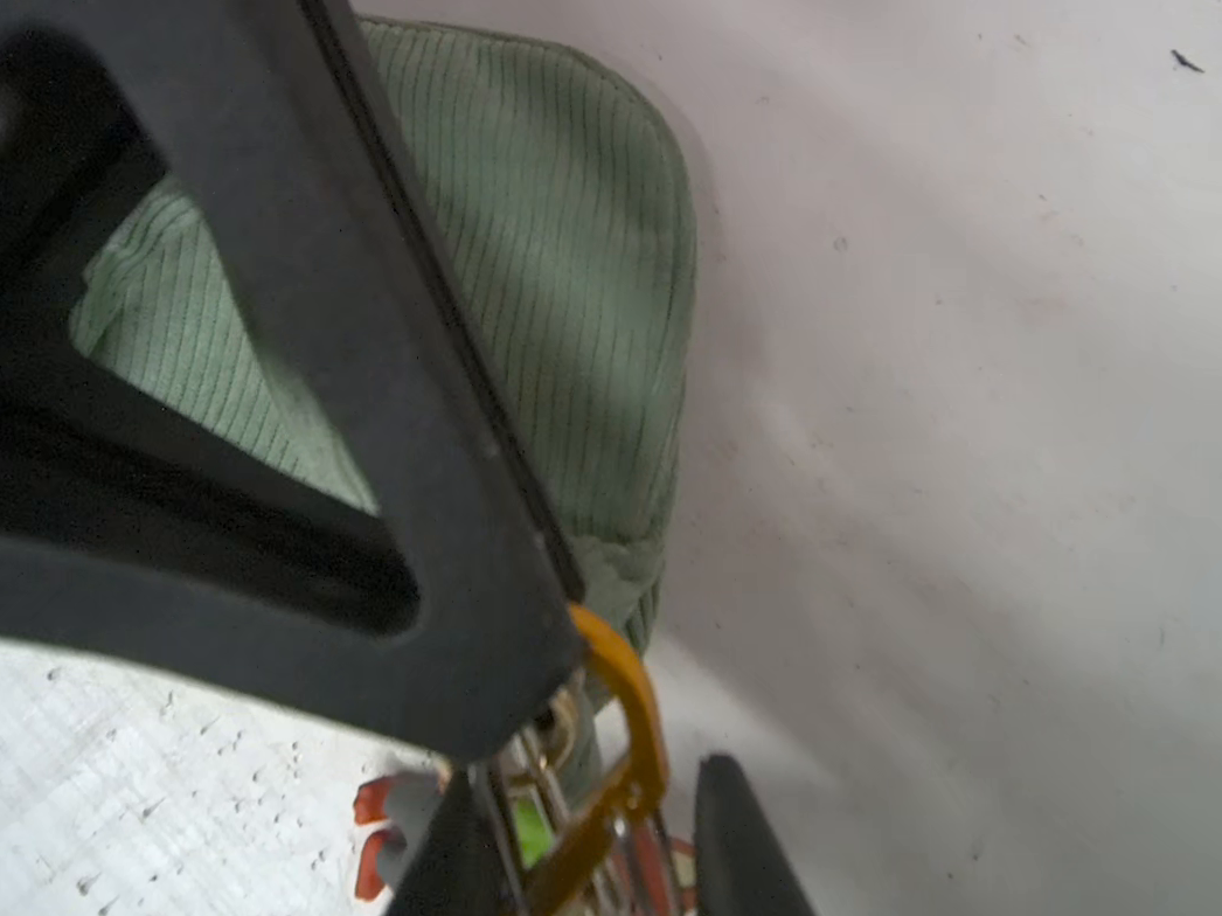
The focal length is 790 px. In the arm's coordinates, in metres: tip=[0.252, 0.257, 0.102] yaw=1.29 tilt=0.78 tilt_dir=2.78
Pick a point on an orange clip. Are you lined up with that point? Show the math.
Orange clip: pixel (623, 686)
Spot straight below the gripper: (599, 799)
Offset right in the image ~ 0.001 m
Offset up in the image ~ 0.013 m
Image right, in the arm's axes = (cos(yaw), sin(yaw)) = (cos(1.29), sin(1.29)) = (0.277, 0.961)
Image up, in the arm's axes = (-sin(yaw), cos(yaw)) = (-0.961, 0.277)
Move = offset right * image right + offset up * image up = 0.001 * (0.277, 0.961) + 0.013 * (-0.961, 0.277) = (-0.012, 0.005) m
Goal = tip + move = (0.252, 0.257) + (-0.012, 0.005) = (0.240, 0.262) m
Length of the move = sqrt((-0.012)**2 + 0.005**2) = 0.013 m
Lined up (within 0.02 m)? 0.013 < 0.02, so yes
